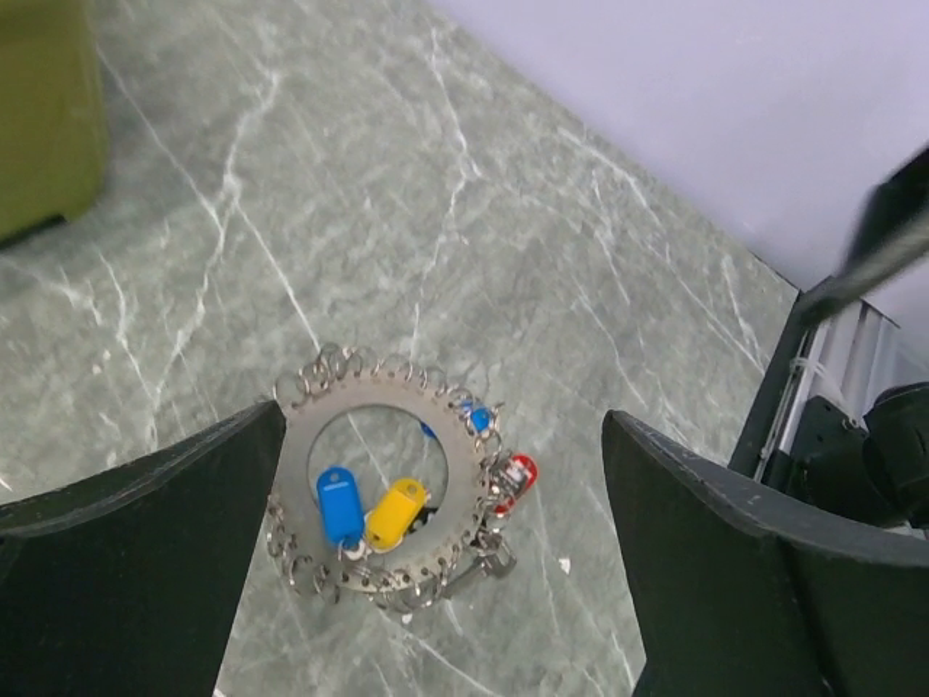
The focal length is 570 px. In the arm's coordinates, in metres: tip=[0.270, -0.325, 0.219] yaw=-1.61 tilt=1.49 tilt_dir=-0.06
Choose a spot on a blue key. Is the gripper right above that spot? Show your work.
Blue key: at (337, 490)
Going straight down, the gripper lands at: (329, 584)
Offset right in the picture ≈ -0.004 m
Offset up in the picture ≈ 0.051 m
Picture right, in the arm's axes = (cos(yaw), sin(yaw)) = (cos(-1.61), sin(-1.61)) = (-0.039, -0.999)
Picture up, in the arm's axes = (-sin(yaw), cos(yaw)) = (0.999, -0.039)
Move = offset right × picture right + offset up × picture up = -0.004 × (-0.039, -0.999) + 0.051 × (0.999, -0.039) = (0.051, 0.002) m
Target = tip + move = (0.270, -0.325) + (0.051, 0.002) = (0.321, -0.323) m
Distance to move = √(0.051² + 0.002²) = 0.051 m
Lined up (within 0.02 m)? 0.051 ≥ 0.02, so no
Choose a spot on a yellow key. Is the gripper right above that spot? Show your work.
Yellow key: at (392, 516)
Going straight down, the gripper lands at: (329, 584)
Offset right in the picture ≈ 0.029 m
Offset up in the picture ≈ 0.039 m
Picture right, in the arm's axes = (cos(yaw), sin(yaw)) = (cos(-1.61), sin(-1.61)) = (-0.039, -0.999)
Picture up, in the arm's axes = (-sin(yaw), cos(yaw)) = (0.999, -0.039)
Move = offset right × picture right + offset up × picture up = 0.029 × (-0.039, -0.999) + 0.039 × (0.999, -0.039) = (0.038, -0.030) m
Target = tip + move = (0.270, -0.325) + (0.038, -0.030) = (0.308, -0.355) m
Distance to move = √(0.038² + (-0.030)²) = 0.048 m
Lined up (within 0.02 m)? 0.048 ≥ 0.02, so no
